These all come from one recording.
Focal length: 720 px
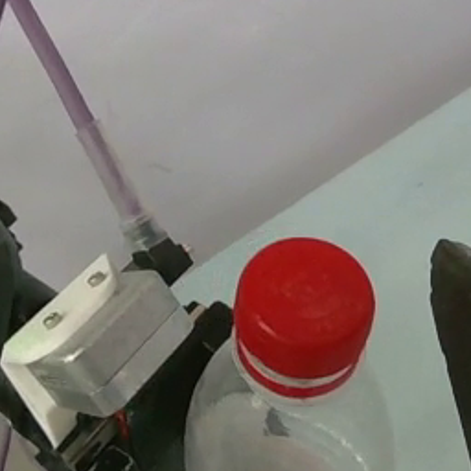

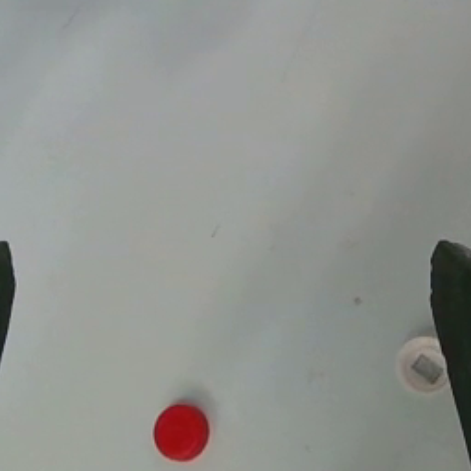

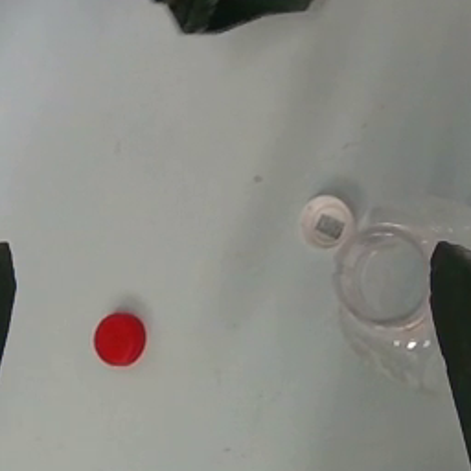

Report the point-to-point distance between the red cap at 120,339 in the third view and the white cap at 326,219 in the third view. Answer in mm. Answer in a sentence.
That's roughly 147 mm.
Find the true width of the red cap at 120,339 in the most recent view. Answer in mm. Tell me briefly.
About 33 mm.
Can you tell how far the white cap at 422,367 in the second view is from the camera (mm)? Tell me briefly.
Somewhere near 395 mm.
